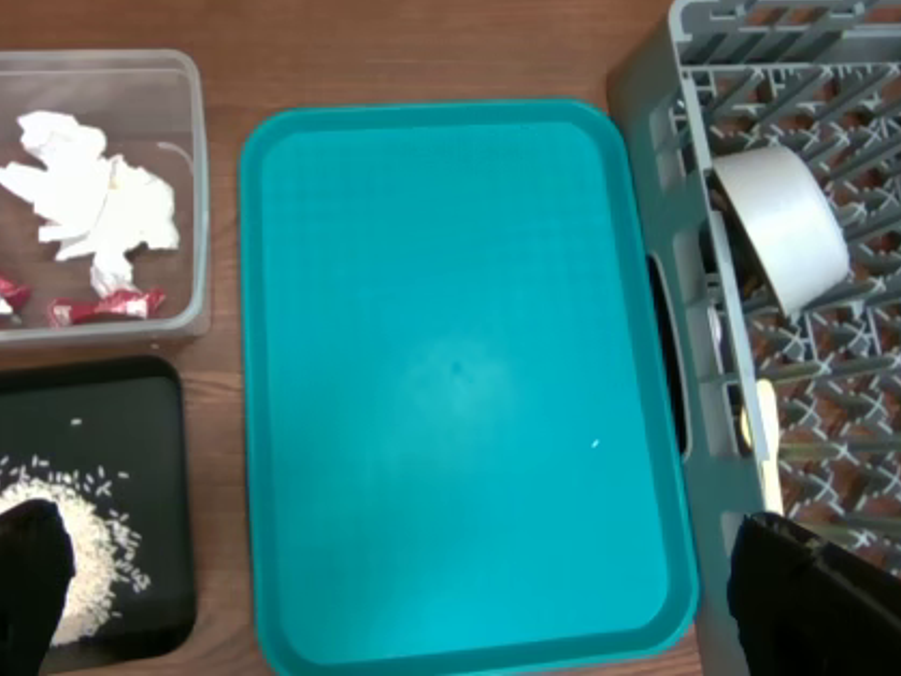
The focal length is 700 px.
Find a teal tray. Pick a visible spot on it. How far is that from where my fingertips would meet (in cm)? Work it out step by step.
Where the fingertips would meet: pixel (396, 539), depth ≈ 9.5 cm
Teal tray: pixel (474, 537), depth ≈ 48.8 cm
Forward = object depth − fingertip depth = 48.8 − 9.5 = 39.3 cm
Right of the fingertips ≈ 5.1 cm
Down from the fingertips ≈ 13.8 cm
Straight-line distance = √(forward² + right² + down²) = √(39.3² + 5.1² + 13.8²) = 42.0 cm
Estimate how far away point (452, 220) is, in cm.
54.1
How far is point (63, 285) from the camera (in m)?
0.509
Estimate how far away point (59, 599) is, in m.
0.094
